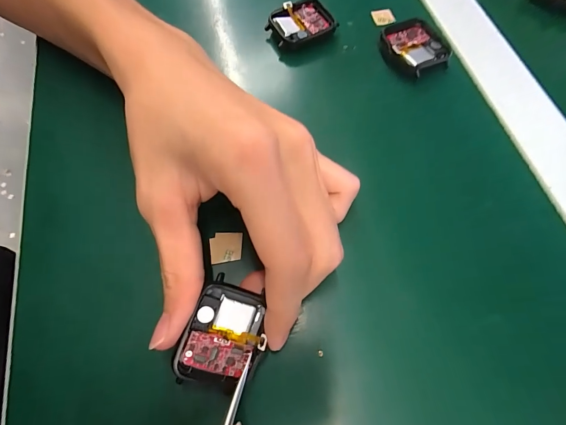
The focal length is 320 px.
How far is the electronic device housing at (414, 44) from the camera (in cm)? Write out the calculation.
Endpoints: (379, 49), (450, 49)
Actual size: about 5.0 cm
Apparent size = 450 - 379 = 71 px
Distance = focal length * actual size / apparent size = 320 * 5.0 / 71 = 22.5 cm
